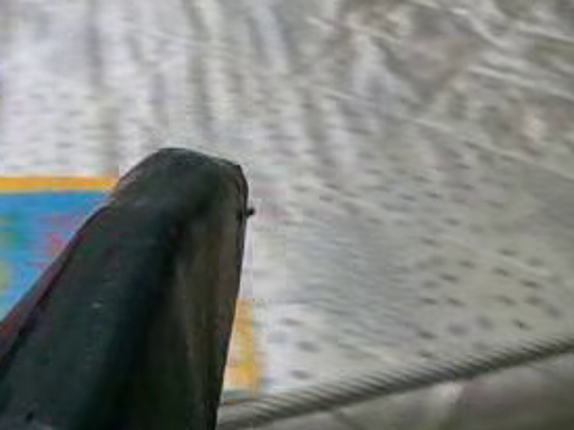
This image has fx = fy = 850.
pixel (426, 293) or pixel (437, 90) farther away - Pixel (437, 90)
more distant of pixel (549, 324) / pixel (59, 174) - Pixel (59, 174)
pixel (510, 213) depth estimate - 50.3 cm
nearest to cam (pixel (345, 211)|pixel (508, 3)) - Pixel (345, 211)
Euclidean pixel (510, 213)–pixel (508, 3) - 29.3 cm
